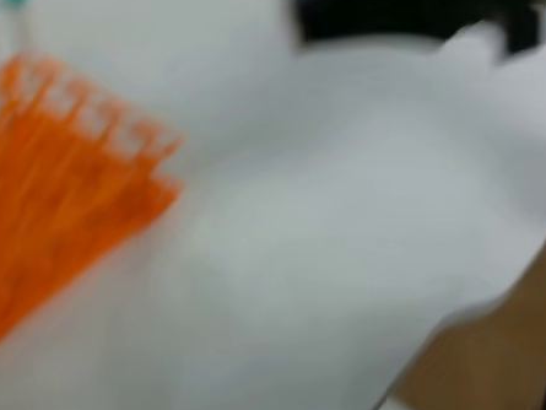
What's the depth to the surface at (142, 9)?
approx. 32.7 inches
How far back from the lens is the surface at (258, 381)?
approx. 18.9 inches
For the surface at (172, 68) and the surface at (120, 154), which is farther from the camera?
the surface at (172, 68)
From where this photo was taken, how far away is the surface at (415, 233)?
approx. 23.3 inches
